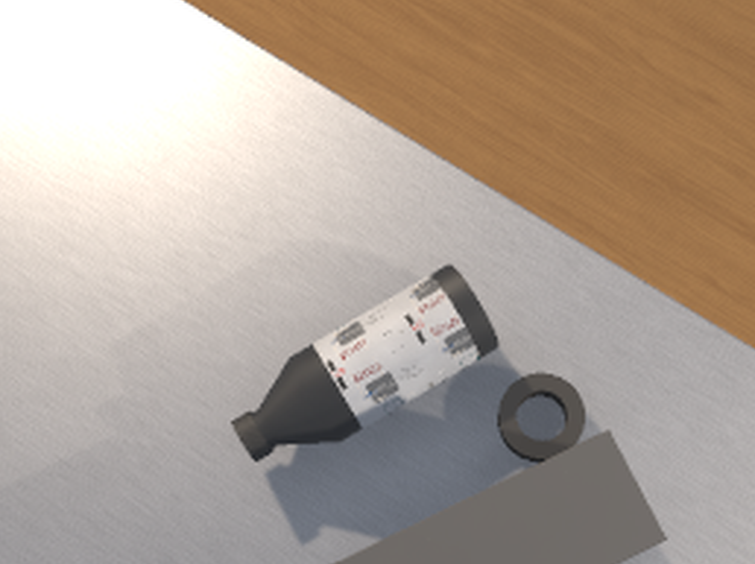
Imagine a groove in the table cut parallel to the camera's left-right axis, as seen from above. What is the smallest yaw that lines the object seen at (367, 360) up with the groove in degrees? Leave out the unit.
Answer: 30
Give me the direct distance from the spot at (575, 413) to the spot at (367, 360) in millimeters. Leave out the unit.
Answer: 137
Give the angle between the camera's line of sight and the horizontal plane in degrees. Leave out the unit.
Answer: 73
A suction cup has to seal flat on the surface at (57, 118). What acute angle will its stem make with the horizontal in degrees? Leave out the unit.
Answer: 90
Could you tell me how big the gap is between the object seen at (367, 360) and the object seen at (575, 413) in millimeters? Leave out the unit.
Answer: 24
